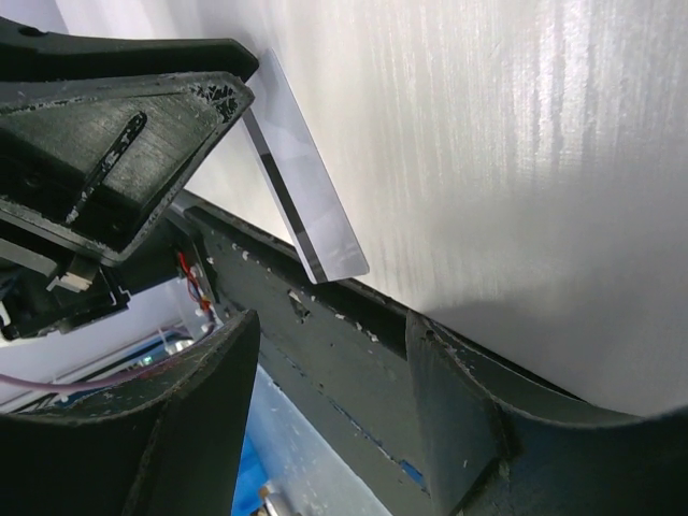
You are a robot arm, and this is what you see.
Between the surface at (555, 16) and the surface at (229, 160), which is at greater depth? the surface at (229, 160)
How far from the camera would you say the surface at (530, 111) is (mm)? Somewhere near 76 mm.
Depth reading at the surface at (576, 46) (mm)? 65 mm, roughly.
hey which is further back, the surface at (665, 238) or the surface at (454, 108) The farther one is the surface at (454, 108).
